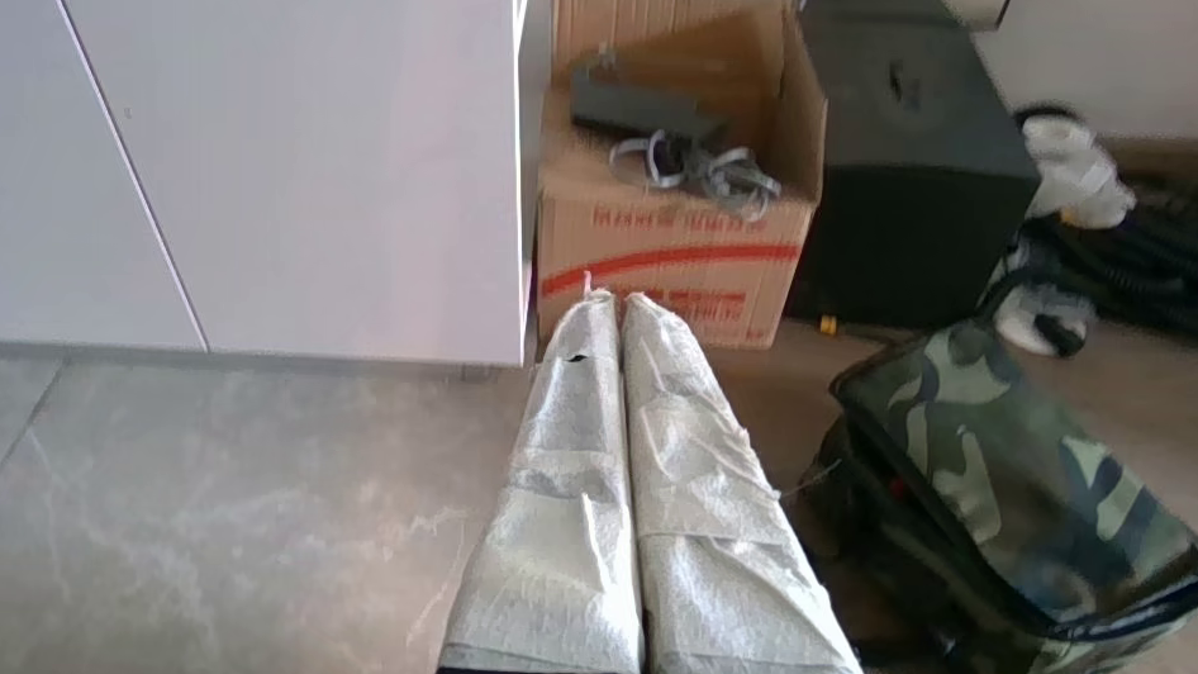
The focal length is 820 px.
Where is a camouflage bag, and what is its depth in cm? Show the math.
Pixel: (985, 508)
Edges: (903, 611), (1083, 431)
Span in pixels = sqrt((1083 - 903)^2 + (611 - 431)^2) = 255 px
True span: about 23.3 cm
Depth = focal length * true span / span in pixels = 820 * 23.3 / 255 = 74.9 cm
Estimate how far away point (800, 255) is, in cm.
101.4
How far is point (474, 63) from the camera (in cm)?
62.9
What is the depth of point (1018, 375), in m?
0.797
